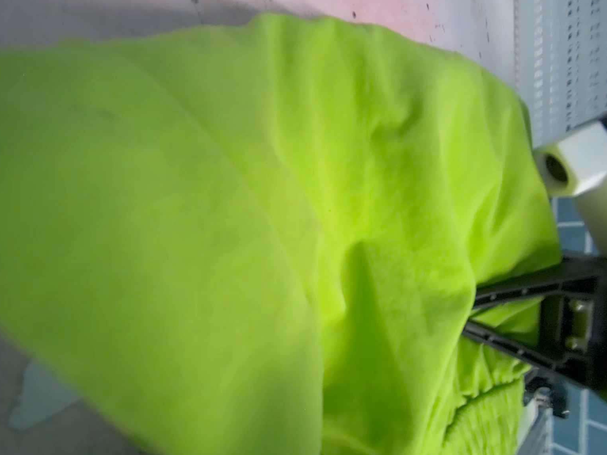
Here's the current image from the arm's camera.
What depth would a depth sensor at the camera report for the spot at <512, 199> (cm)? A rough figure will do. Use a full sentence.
The distance between the lens and the spot at <512, 199> is 17cm.

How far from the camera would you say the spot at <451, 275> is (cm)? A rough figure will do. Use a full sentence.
The distance from the camera to the spot at <451, 275> comes out to 12cm.

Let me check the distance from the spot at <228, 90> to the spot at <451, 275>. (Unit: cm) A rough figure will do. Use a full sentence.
Measured in 3D, the distance from the spot at <228, 90> to the spot at <451, 275> is 11cm.

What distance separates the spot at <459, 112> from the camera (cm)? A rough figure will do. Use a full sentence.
In this image, the depth of the spot at <459, 112> is roughly 14cm.

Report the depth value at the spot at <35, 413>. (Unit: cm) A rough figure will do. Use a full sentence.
In camera coordinates, the spot at <35, 413> has a depth of 6cm.

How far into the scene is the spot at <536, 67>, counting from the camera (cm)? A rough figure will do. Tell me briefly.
The camera is separated from the spot at <536, 67> by 41cm.

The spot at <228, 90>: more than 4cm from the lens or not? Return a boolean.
True

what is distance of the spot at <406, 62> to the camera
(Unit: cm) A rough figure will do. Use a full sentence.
The distance from the camera to the spot at <406, 62> comes out to 12cm.

